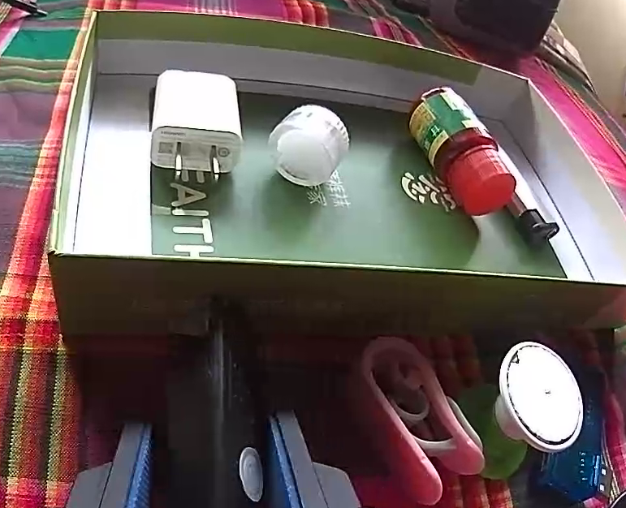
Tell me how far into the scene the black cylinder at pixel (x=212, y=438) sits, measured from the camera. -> 0.097 meters
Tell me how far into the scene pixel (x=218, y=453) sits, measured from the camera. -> 0.095 meters
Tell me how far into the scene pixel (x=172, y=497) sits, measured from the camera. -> 0.091 meters
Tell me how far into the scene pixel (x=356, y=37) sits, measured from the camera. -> 0.231 meters
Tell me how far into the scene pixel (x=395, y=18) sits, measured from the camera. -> 0.382 meters
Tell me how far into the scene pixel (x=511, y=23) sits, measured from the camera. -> 0.380 meters
